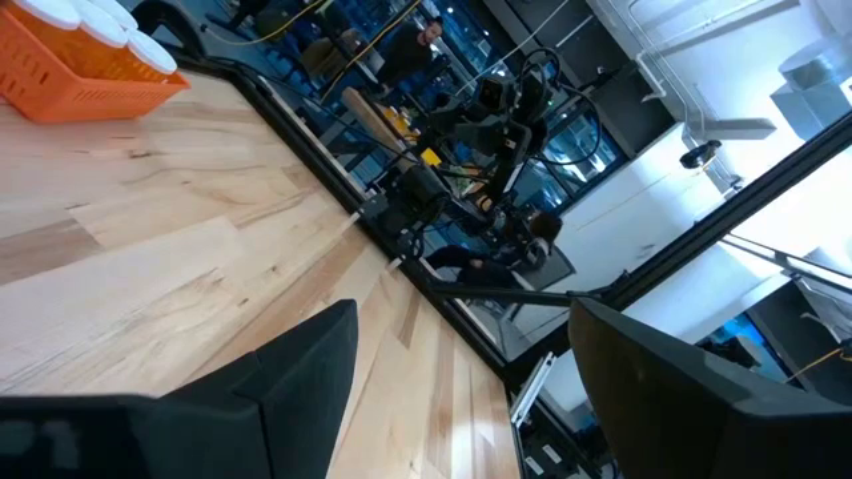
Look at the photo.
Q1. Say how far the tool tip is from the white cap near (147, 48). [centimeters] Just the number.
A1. 41.9

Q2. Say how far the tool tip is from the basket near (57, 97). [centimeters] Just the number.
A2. 35.9

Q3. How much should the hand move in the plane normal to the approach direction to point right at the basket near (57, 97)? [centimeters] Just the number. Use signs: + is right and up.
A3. [-27.6, 5.0]

